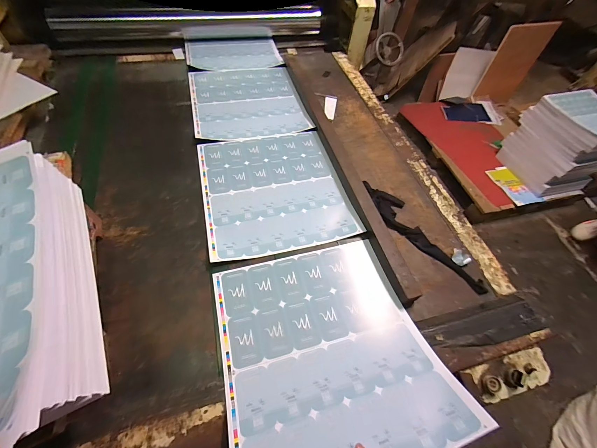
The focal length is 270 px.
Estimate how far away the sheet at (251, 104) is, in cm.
92.1
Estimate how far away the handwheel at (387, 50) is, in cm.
110.8
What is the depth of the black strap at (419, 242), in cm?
65.5
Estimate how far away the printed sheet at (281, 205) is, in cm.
71.7
